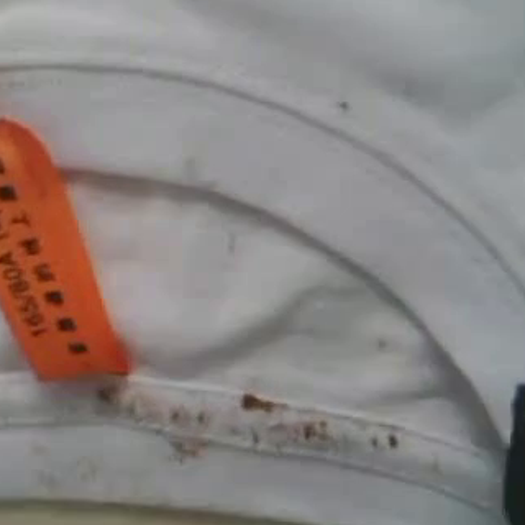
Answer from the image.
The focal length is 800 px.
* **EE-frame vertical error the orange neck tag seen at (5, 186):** 0.032 meters up
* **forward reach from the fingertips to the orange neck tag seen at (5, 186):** 0.028 meters
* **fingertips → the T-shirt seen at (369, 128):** 0.062 meters
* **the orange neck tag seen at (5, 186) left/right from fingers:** 0.031 meters left
